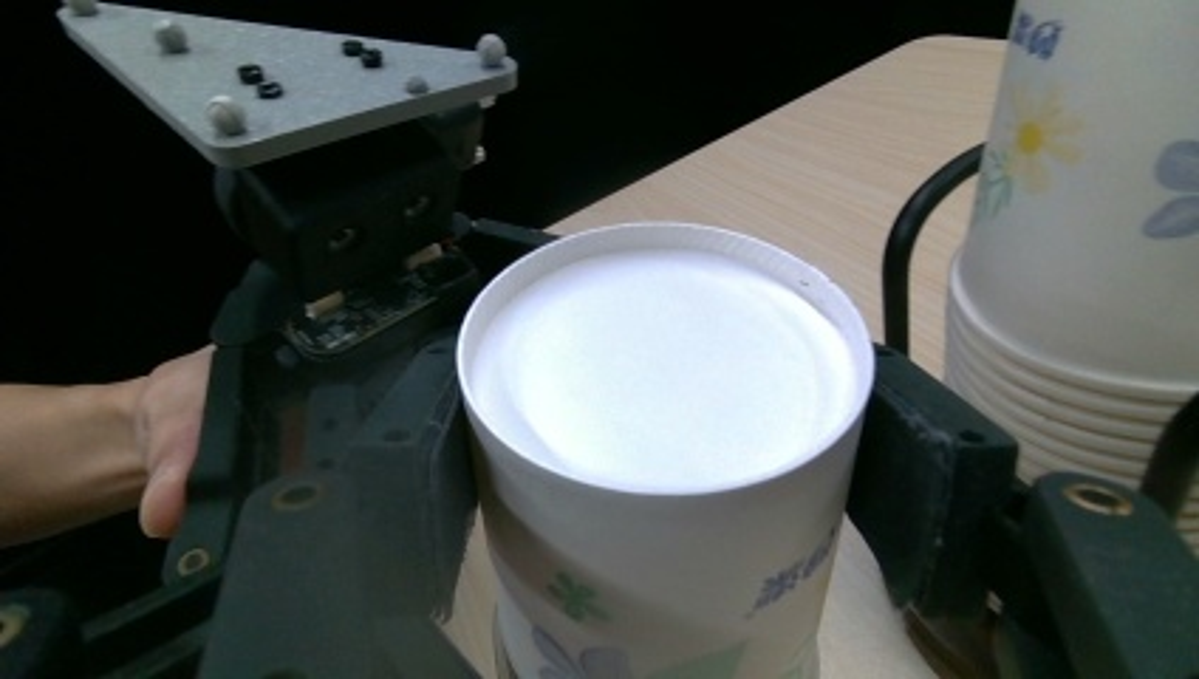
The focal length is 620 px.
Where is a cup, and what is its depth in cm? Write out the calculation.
Location: (668, 349)
Opposite edges: (479, 451), (855, 451)
Span in pixels = 855 - 479 = 376 px
Physical span: about 4.1 cm
Distance from the camera = focal length * physical span / span in pixels = 620 * 4.1 / 376 = 6.8 cm
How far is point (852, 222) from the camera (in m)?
0.37
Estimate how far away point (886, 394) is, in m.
0.08
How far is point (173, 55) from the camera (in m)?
0.12
